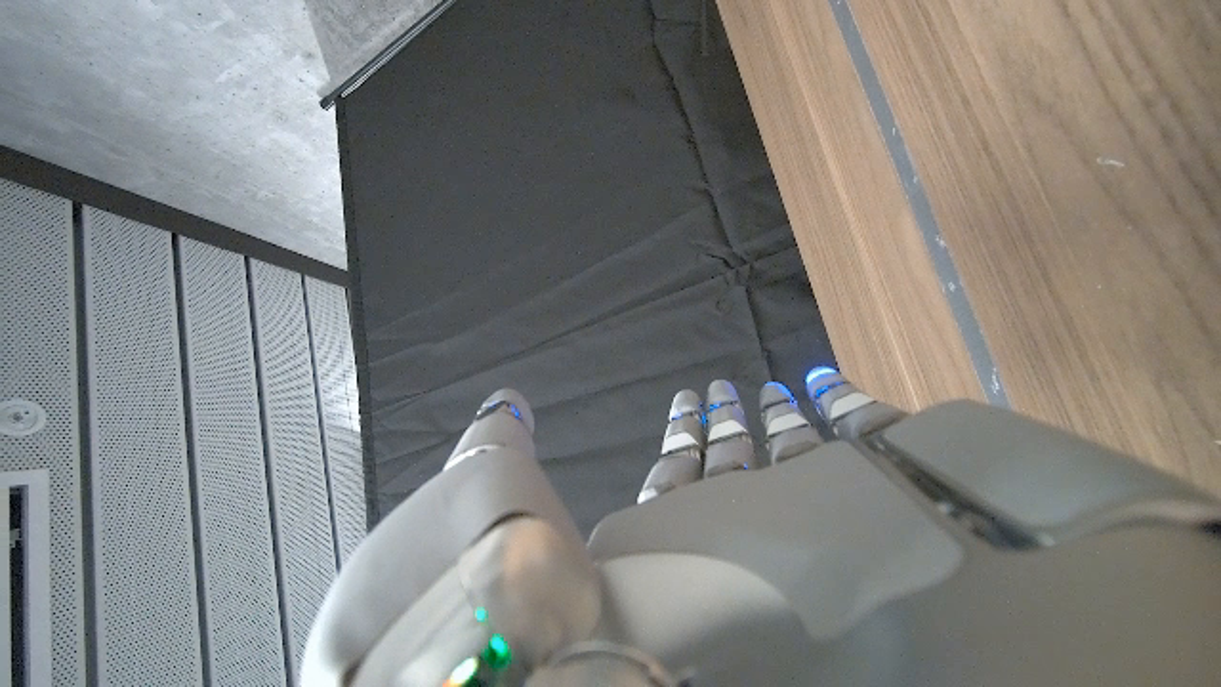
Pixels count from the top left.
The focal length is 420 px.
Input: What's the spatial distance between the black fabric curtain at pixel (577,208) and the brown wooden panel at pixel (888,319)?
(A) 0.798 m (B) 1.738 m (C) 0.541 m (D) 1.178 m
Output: (C) 0.541 m
